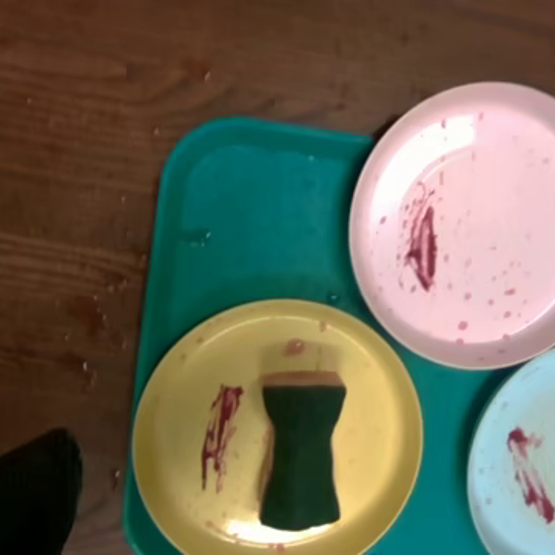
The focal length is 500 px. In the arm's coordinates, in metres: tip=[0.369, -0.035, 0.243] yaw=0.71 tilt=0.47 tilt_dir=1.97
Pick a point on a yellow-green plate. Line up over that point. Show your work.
Yellow-green plate: at (242, 346)
Spot straight below the gripper: (268, 327)
Gap right in the picture ≈ -0.017 m
Gap up in the picture ≈ -0.012 m
Picture right, in the arm's axes = (cos(yaw), sin(yaw)) = (cos(0.71), sin(0.71)) = (0.758, 0.652)
Picture up, in the arm's axes = (-sin(yaw), cos(yaw)) = (-0.652, 0.758)
Move = gap right × picture right + gap up × picture up = -0.017 × (0.758, 0.652) + (-0.012) × (-0.652, 0.758) = (-0.005, -0.020) m
Target = tip + move = (0.369, -0.035) + (-0.005, -0.020) = (0.364, -0.055) m
Length of the move = √((-0.005)² + (-0.020)²) = 0.021 m
Lined up before the move (within 0.02 m)? 0.021 ≥ 0.02, so no
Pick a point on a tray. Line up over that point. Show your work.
Tray: at (250, 238)
Spot straight below the gripper: (268, 327)
Gap right in the picture ≈ -0.012 m
Gap up in the picture ≈ 0.059 m
Picture right, in the arm's axes = (cos(yaw), sin(yaw)) = (cos(0.71), sin(0.71)) = (0.758, 0.652)
Picture up, in the arm's axes = (-sin(yaw), cos(yaw)) = (-0.652, 0.758)
Move = gap right × picture right + gap up × picture up = -0.012 × (0.758, 0.652) + 0.059 × (-0.652, 0.758) = (-0.048, 0.037) m
Target = tip + move = (0.369, -0.035) + (-0.048, 0.037) = (0.321, 0.002) m
Length of the move = √((-0.048)² + 0.037²) = 0.061 m
Lined up before the move (within 0.02 m)? 0.061 ≥ 0.02, so no
